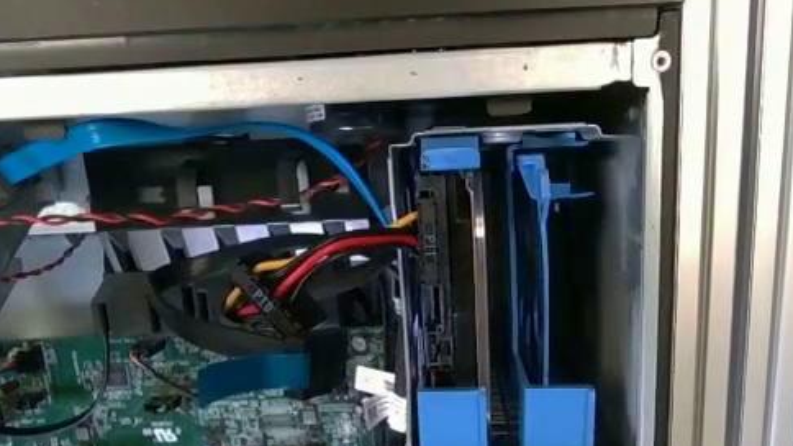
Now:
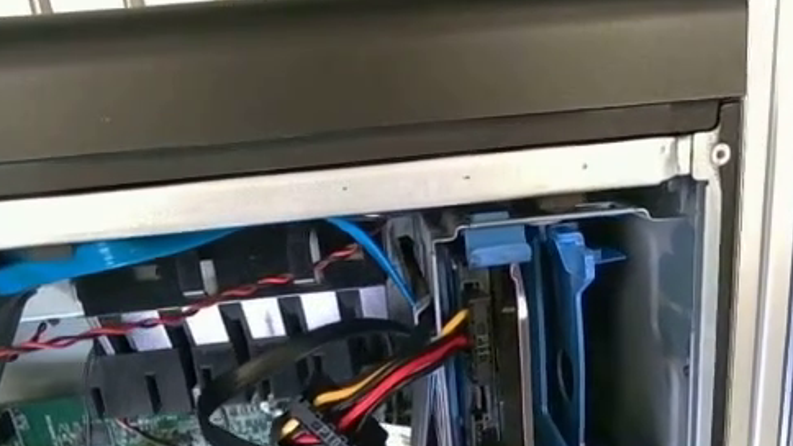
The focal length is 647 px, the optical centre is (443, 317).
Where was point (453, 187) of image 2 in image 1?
[400, 83]
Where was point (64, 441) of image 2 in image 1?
[86, 378]
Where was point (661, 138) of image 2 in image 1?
[602, 43]
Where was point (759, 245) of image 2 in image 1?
[775, 235]
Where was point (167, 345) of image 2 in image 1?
[167, 262]
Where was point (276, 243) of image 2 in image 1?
[269, 171]
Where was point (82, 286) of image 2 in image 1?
[95, 201]
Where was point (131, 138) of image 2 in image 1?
[117, 24]
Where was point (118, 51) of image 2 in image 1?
out of view
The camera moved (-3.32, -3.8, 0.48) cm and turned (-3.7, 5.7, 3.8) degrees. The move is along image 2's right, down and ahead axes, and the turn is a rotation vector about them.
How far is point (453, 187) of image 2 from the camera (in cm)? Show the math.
Match in image 1: (400, 83)
Lens distortion: small
With the camera's turn undone = (400, 83) rotated by (3.7, -5.7, -3.8) degrees = (315, 37)
Disparity in y = 37 - 187 = -150 px
Pixels from centre = 37 - 317 = -280 px
Depth = (focal length · move down - pixels from centre · move ahead) / disparity = (647 · (-3.8) - (-280) · 0.48) / (-150) = (-2458.6 - (-134.4)) / (-150) = -2324.2 / (-150) = 15.5 cm
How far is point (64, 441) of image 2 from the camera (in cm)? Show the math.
Match in image 1: (86, 378)
Lens distortion: small
With the camera's turn undone = (86, 378) rotated by (3.7, -5.7, -3.8) degrees = (3, 366)
Disparity in y = 366 - 441 = -75 px
Pixels from centre = 366 - 317 = 49 px
Depth = (focal length · move down - pixels from centre · move ahead) / disparity = (647 · (-3.8) - 49 · 0.48) / (-75) = (-2458.6 - 23.52) / (-75) = -2482.12 / (-75) = 33.1 cm
